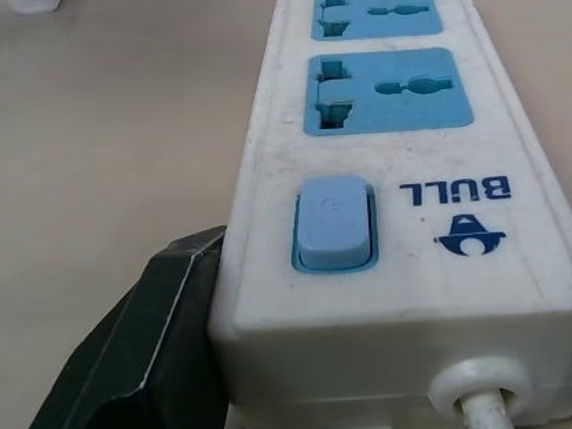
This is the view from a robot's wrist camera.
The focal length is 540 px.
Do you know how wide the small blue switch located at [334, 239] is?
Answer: Approx. 1.1 centimetres
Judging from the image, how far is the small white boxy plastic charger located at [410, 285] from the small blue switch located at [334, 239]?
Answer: Approx. 1.2 centimetres
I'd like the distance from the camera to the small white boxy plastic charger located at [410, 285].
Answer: Approx. 7.5 centimetres
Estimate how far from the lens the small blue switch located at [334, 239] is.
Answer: Approx. 7.8 centimetres
